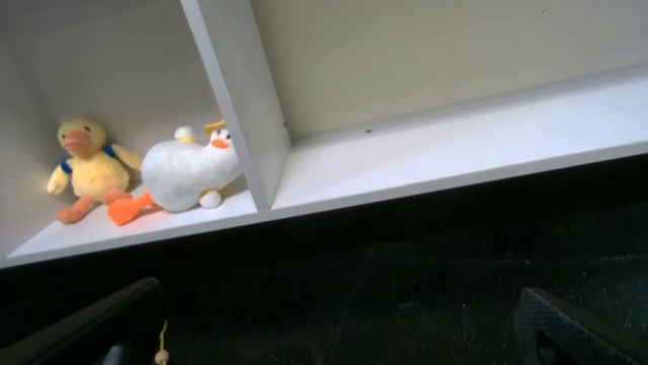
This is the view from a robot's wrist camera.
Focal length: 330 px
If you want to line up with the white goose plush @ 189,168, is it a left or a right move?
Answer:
From what I can see, left.
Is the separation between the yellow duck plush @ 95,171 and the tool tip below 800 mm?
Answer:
Yes.
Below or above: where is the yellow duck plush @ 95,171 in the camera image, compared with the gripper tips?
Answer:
The yellow duck plush @ 95,171 appears above the gripper tips in the camera image.
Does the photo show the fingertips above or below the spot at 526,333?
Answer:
The fingertips appear above the spot at 526,333 in the photo.
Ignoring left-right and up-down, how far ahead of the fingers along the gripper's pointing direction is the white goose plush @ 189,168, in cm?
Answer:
The white goose plush @ 189,168 is 22.6 cm ahead.
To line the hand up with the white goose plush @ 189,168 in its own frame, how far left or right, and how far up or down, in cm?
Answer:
In the gripper's frame, pointing the fingers straight at the white goose plush @ 189,168 calls for a shift of 13.8 cm left and 6.9 cm down.
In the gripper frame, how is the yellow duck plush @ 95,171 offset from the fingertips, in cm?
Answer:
It's 29.5 cm left, 11.0 cm down and 30.0 cm forward.
